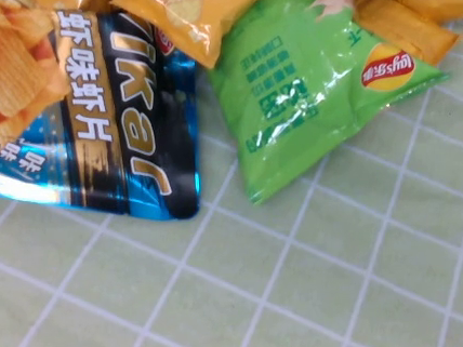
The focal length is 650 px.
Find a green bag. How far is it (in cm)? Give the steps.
Position in the image: (301, 77)
Opposite edges: (257, 1), (348, 137)
Size in pixels = sqrt((348 - 257)^2 + (137 - 1)^2) = 164 px
Physical size: about 9.9 cm
Depth = focal length * physical size / size in pixels = 650 * 9.9 / 164 = 39.2 cm
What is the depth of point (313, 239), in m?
0.380
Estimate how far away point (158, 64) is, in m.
0.397
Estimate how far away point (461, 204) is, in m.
0.415
